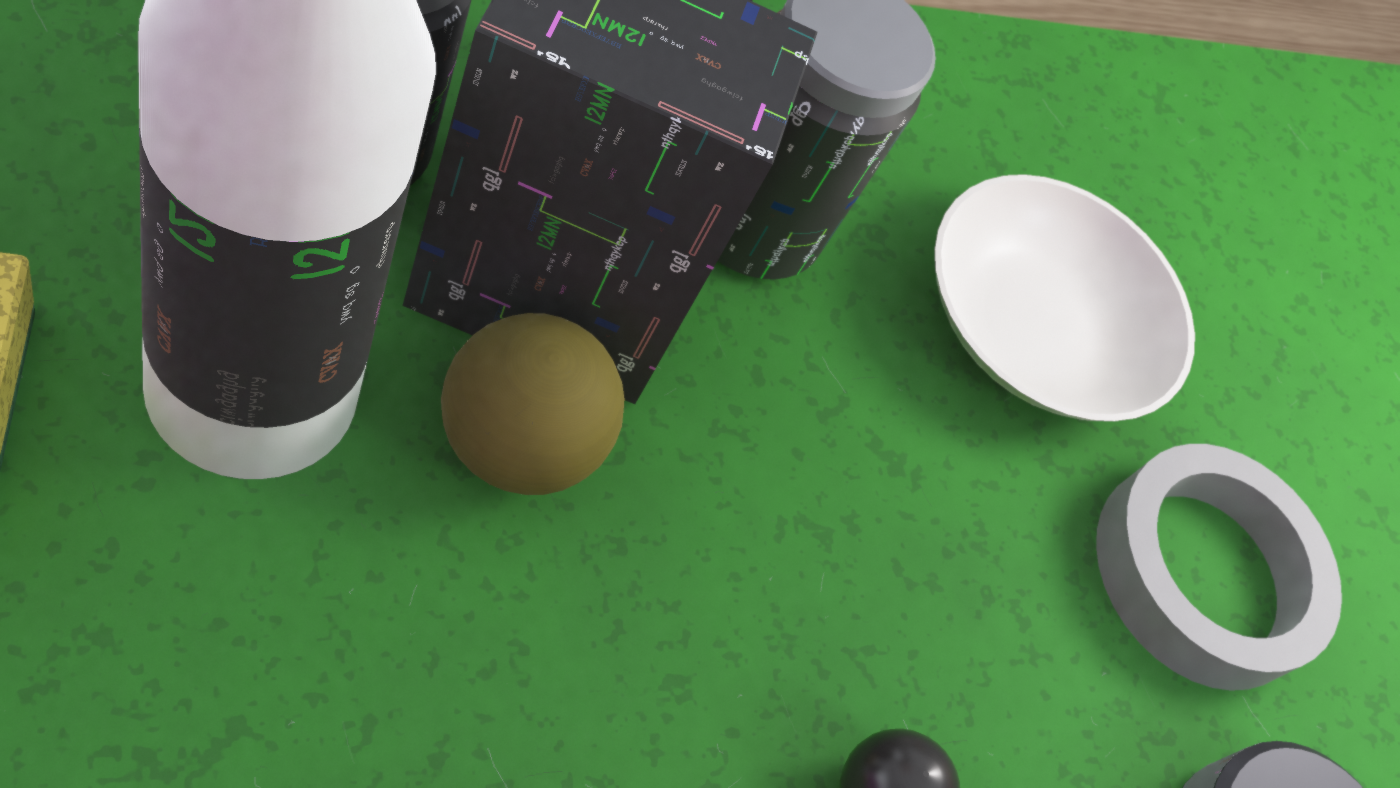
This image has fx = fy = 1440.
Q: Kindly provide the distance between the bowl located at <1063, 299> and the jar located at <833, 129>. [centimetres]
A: 19.2
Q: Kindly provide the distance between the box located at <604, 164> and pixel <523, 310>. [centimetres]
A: 9.6
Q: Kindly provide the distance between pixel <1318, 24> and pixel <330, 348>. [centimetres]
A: 199.1
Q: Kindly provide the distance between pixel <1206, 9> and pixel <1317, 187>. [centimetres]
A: 135.4
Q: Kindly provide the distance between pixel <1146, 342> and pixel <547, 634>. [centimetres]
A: 32.2
